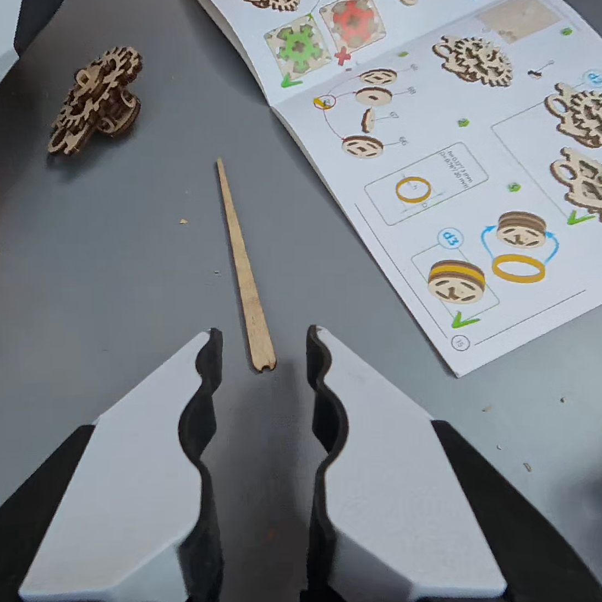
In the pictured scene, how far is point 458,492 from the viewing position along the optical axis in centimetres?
7.5

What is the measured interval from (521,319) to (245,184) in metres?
0.127

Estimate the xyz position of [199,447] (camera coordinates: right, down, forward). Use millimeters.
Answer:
(-25, 36, 100)

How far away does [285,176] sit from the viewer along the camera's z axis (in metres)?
0.209

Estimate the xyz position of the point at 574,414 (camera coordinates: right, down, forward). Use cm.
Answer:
(9.2, 4.0, 15.3)

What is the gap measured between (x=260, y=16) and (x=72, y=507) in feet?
0.774

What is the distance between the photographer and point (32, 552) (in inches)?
2.34

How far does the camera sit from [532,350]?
0.164 m

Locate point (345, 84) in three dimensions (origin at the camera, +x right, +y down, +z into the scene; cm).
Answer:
(1.9, -9.6, 22.7)

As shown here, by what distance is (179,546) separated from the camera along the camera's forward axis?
0.062 m

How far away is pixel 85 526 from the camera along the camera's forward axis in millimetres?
64

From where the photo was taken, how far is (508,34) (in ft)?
0.768

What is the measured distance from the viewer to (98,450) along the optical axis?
3.17 inches

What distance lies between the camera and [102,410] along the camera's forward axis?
0.160 m
